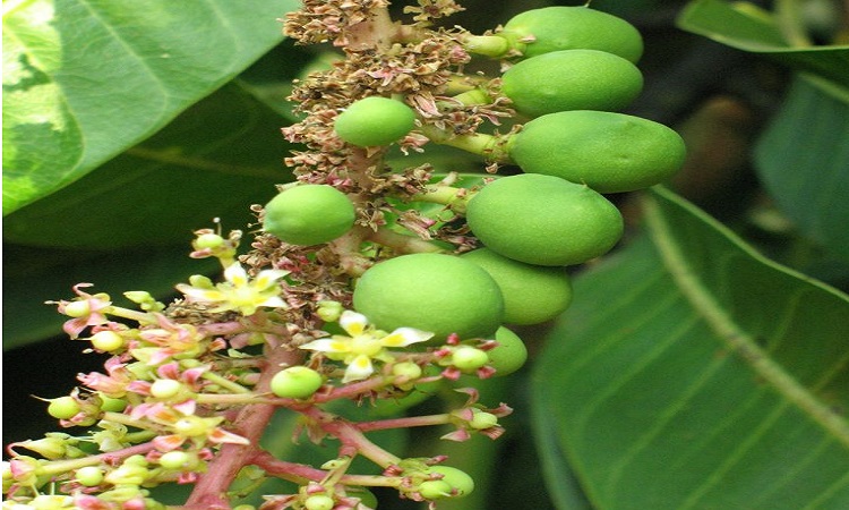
Say the depth of the unripe mango at pixel (x=598, y=149). Roughly is fine. Answer in a sentence.
Its depth is about 13 centimetres.
How far back from the lens is the yellow flower at pixel (x=363, y=345)? Roughly is fine. Tell me briefly.
12 centimetres, roughly.
How far is the pink stem at pixel (x=404, y=423) to pixel (x=631, y=145)? Roughly is fine. Tell me briefly.
Looks like 3 centimetres.
What's the depth to the tiny petal at pixel (x=405, y=337)? Roughly is fine. Answer in a sentence.
It's 12 centimetres away.
